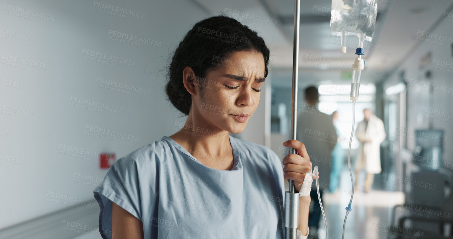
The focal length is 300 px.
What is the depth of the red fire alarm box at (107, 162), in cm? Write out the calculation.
Endpoints: (99, 160), (115, 160)
Physical size ≈ 11.4 cm
Apparent size = 115 − 99 = 16 px
Distance from the camera = focal length × physical size / apparent size = 300 × 11.4 / 16 = 213.8 cm
